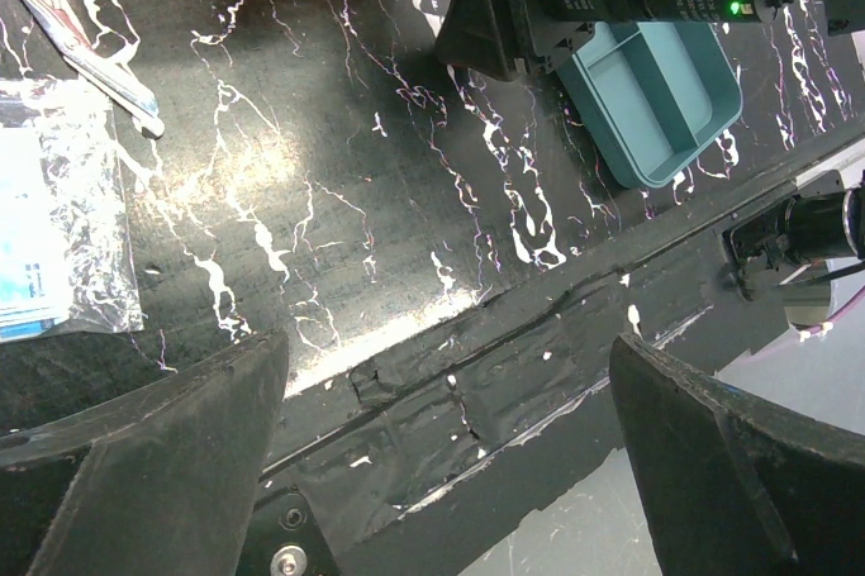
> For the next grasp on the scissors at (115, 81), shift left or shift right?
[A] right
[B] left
B
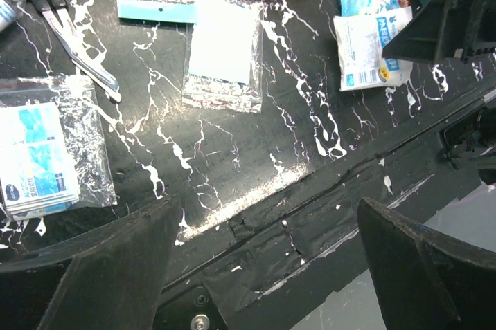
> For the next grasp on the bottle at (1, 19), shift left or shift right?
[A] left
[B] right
A
